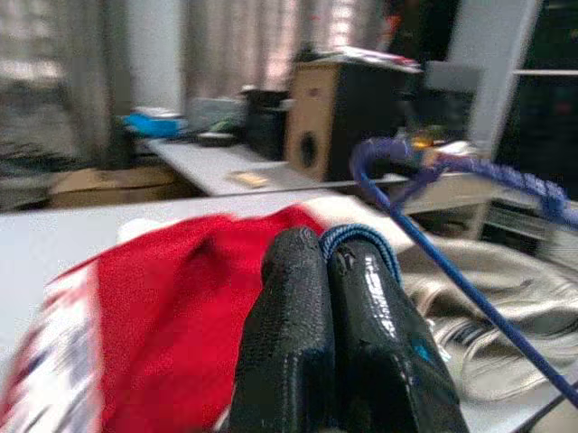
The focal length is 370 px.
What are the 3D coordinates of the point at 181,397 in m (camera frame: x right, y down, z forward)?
(-0.078, 0.128, 0.258)

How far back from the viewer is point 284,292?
0.218 ft

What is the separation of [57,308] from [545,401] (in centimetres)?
46.1

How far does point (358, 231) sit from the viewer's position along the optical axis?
9.0cm

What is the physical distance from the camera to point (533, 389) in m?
0.348

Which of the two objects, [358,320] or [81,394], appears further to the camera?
[81,394]

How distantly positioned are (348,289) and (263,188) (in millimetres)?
931

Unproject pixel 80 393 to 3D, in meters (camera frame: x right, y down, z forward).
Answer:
(-0.153, 0.129, 0.265)

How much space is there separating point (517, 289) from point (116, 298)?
1.471 ft

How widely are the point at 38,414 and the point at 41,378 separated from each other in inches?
1.25

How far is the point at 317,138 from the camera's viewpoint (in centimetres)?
110.0

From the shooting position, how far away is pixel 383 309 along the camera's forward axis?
0.063 meters

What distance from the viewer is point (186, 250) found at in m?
0.341

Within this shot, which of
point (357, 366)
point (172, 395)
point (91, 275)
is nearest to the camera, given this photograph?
point (357, 366)

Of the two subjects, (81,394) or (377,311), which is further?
(81,394)

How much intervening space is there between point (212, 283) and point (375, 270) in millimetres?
286

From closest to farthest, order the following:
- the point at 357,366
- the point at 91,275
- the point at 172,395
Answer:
the point at 357,366, the point at 172,395, the point at 91,275

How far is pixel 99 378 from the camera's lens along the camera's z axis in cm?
26.9

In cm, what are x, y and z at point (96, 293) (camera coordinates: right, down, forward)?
(-18.2, 7.2, 33.9)

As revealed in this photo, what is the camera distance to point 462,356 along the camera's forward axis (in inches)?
13.98

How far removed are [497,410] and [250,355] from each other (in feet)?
1.188

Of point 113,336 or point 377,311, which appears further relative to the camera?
point 113,336

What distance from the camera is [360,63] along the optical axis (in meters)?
1.007
